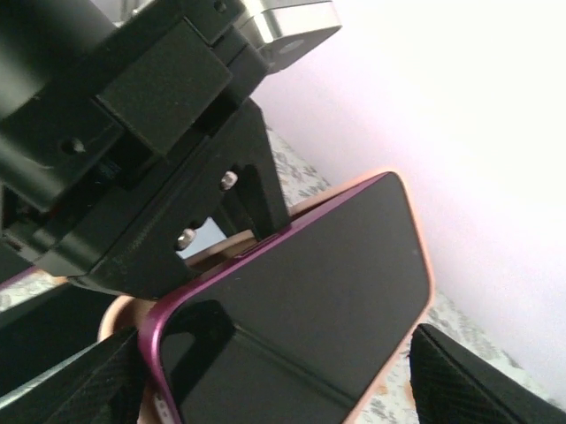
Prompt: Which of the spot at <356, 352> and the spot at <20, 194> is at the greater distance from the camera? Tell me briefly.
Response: That would be the spot at <356, 352>.

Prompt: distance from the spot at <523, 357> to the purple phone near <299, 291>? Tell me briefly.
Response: Roughly 54.1 centimetres in a straight line.

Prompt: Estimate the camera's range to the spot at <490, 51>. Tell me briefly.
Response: 39.3 centimetres from the camera.

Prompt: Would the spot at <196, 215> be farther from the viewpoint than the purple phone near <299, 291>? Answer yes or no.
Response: no

